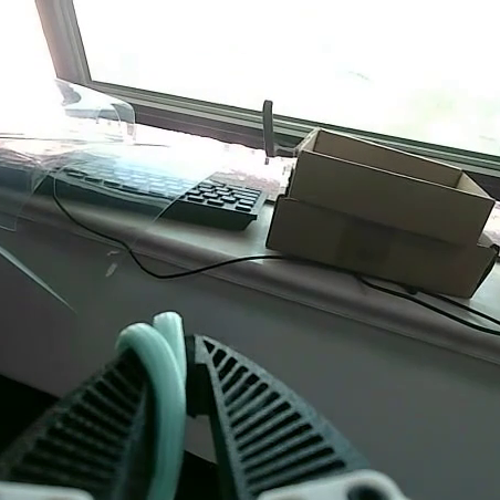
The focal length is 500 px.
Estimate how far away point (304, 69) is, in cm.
89.9
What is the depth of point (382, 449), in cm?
47.5
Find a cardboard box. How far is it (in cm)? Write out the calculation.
Location: (389, 187)
Opposite edges: (298, 161), (488, 215)
Span in the image = √((488 - 298)² + (215 - 161)²) = 198 px
True span ≈ 15.5 cm
Depth = focal length × true span / span in the image = 500 × 15.5 / 198 = 39.1 cm
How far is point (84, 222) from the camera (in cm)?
50.8
